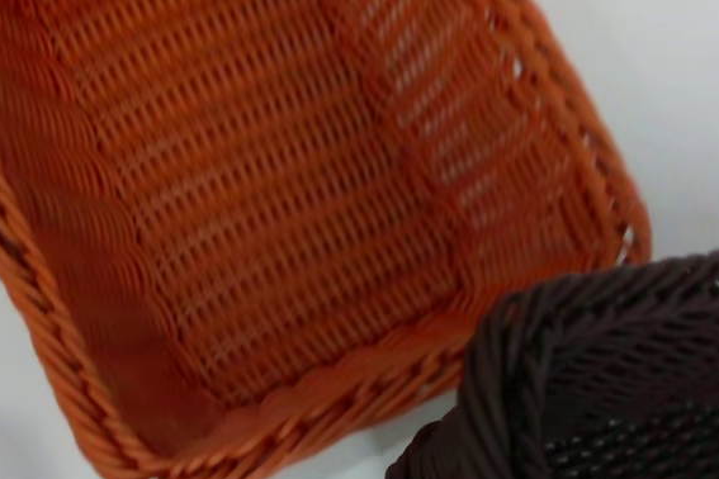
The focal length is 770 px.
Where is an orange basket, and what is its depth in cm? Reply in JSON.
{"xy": [255, 205], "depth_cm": 32.8}
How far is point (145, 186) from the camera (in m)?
0.326
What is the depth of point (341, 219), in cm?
32.8
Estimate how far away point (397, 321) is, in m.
0.319
